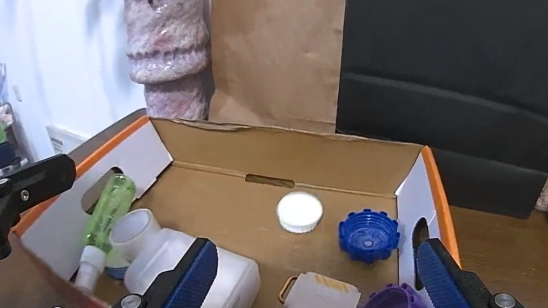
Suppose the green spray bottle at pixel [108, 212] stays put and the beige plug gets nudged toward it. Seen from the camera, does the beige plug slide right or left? left
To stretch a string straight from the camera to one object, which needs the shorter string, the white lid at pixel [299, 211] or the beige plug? the beige plug
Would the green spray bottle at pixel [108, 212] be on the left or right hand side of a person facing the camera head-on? right
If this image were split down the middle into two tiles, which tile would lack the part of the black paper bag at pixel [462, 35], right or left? left
